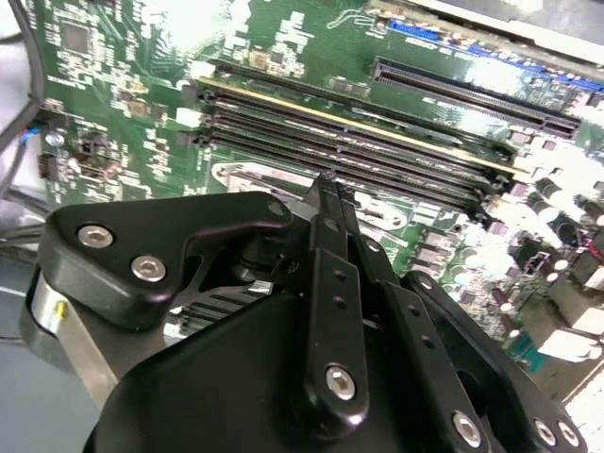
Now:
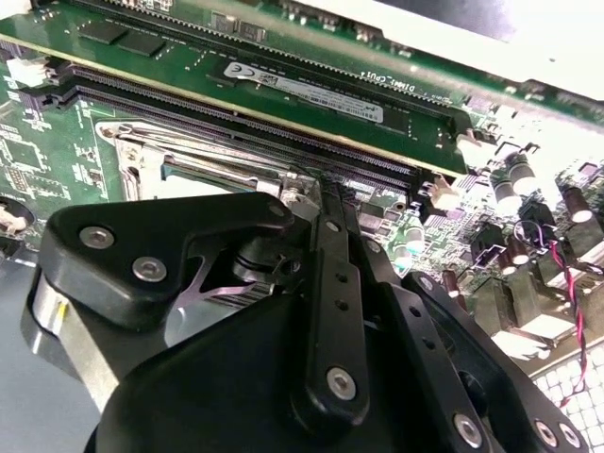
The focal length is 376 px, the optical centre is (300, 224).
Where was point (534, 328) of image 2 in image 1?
[584, 326]
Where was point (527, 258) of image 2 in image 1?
[566, 263]
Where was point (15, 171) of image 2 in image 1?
hidden
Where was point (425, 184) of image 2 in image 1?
[486, 197]
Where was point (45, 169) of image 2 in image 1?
hidden
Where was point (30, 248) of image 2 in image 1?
hidden
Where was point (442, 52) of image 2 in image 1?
[566, 51]
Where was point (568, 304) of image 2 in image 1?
out of view
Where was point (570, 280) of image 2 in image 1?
out of view
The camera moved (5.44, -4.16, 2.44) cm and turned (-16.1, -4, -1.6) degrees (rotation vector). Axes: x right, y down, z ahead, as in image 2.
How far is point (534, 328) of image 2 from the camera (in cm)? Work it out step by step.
In image 1: (584, 326)
Lens distortion: small
With the camera's turn undone = (584, 326) rotated by (16.1, 4, 1.6) degrees = (614, 229)
Parallax in y = 229 - 328 = -99 px
Pixels from centre = 229 - 224 = 5 px
Depth = (focal length * move down - pixels from centre * move ahead) / parallax = (376 * (-4.16) - 5 * 2.44) / (-99) = (-1564.16 - 12.2) / (-99) = -1576.36 / (-99) = 15.9 cm
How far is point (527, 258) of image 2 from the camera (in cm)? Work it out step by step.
In image 1: (566, 263)
Lens distortion: small
With the camera's turn undone = (566, 263) rotated by (16.1, 4, 1.6) degrees = (610, 164)
Parallax in y = 164 - 258 = -94 px
Pixels from centre = 164 - 224 = -60 px
Depth = (focal length * move down - pixels from centre * move ahead) / parallax = (376 * (-4.16) - (-60) * 2.44) / (-94) = (-1564.16 - (-146.4)) / (-94) = -1417.76 / (-94) = 15.1 cm
